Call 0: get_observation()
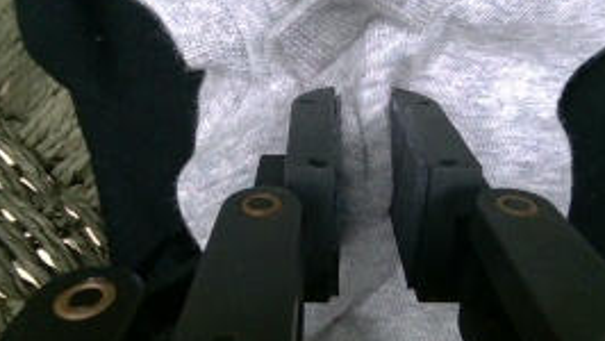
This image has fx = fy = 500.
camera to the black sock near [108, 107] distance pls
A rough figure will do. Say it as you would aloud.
One hundred forty millimetres.
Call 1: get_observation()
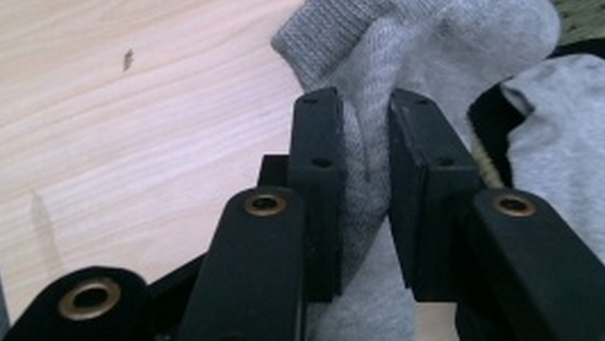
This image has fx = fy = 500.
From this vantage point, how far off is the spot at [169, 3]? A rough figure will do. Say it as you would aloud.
Three hundred forty-nine millimetres.
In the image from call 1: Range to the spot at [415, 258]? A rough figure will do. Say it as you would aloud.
Eighty-seven millimetres.
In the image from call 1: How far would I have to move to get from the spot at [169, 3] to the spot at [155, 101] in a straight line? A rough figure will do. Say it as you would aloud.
Seventy-five millimetres.
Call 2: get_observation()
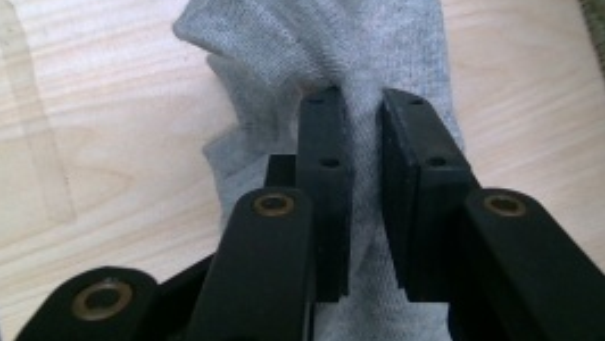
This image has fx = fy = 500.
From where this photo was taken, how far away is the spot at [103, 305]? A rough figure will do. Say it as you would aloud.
Sixty-four millimetres.
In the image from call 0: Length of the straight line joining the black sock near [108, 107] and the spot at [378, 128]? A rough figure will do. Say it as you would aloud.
Eighty-three millimetres.
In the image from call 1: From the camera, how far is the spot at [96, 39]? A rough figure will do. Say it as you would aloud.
Three hundred forty-four millimetres.
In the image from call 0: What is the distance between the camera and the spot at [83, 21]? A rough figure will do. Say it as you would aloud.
One hundred thirty-seven millimetres.
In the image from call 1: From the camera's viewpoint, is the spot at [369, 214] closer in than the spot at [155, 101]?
Yes.
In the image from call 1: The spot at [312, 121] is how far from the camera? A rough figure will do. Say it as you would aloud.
Ninety-eight millimetres.
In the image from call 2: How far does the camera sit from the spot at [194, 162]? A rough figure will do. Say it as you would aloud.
One hundred eighty-four millimetres.
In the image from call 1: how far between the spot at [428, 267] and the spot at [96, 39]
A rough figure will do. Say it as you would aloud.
Three hundred twenty-four millimetres.
